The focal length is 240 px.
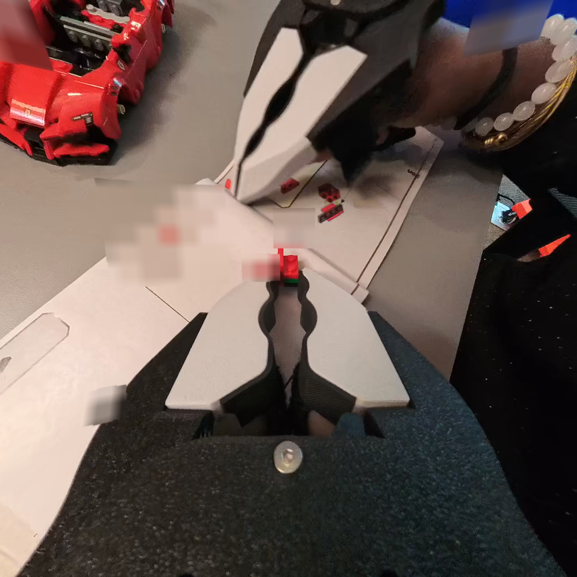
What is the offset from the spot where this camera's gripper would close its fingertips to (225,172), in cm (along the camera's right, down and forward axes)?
(-4.3, -7.1, 2.3)

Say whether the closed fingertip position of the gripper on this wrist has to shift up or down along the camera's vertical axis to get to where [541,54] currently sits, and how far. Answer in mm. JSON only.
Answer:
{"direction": "up", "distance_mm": 137}

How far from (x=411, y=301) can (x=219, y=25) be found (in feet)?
0.93

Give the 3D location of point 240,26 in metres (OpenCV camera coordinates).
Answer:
(-0.043, -0.235, 0.217)

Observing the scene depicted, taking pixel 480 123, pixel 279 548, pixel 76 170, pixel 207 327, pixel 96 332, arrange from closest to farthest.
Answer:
1. pixel 279 548
2. pixel 207 327
3. pixel 96 332
4. pixel 76 170
5. pixel 480 123

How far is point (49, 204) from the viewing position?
138 mm

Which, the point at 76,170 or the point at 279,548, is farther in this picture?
the point at 76,170

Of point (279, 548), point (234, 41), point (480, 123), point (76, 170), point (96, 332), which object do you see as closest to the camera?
point (279, 548)

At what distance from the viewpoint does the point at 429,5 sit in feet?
0.32

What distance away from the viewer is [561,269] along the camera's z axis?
174 millimetres

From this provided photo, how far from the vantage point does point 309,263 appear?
15.7cm

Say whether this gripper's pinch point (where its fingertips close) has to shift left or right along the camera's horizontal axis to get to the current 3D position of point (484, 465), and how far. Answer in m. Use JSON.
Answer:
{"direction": "right", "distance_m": 0.042}

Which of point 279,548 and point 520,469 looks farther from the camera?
point 520,469

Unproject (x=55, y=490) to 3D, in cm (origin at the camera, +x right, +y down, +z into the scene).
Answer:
(-9.8, 8.5, 10.2)

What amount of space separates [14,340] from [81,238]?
0.06 m

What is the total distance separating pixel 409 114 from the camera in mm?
155

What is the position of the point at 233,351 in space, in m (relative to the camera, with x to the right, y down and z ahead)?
(-0.018, 0.020, 0.079)

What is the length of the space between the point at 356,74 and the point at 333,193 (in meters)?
0.07

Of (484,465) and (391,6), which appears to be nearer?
(484,465)

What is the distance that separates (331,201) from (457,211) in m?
0.11

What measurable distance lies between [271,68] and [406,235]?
0.14m

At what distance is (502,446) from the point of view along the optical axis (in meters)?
0.14

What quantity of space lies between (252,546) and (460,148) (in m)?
0.30

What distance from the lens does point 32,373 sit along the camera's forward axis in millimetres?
113

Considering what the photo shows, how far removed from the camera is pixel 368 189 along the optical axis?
0.616 ft

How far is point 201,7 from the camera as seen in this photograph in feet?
0.70

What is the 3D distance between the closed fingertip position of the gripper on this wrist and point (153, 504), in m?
0.11
